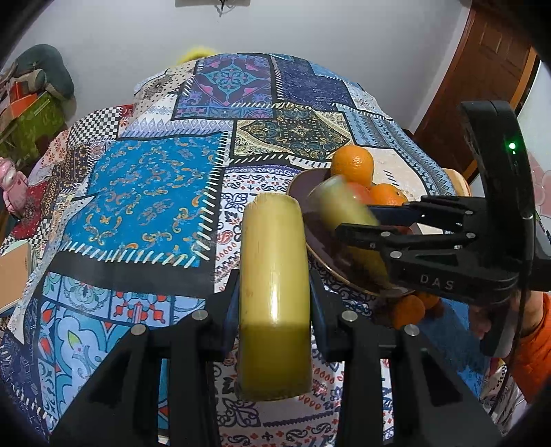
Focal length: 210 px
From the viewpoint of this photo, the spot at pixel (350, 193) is 18 centimeters away.
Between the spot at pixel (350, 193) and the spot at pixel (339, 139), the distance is 25 centimeters.
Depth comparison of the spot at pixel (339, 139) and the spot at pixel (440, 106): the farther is the spot at pixel (440, 106).
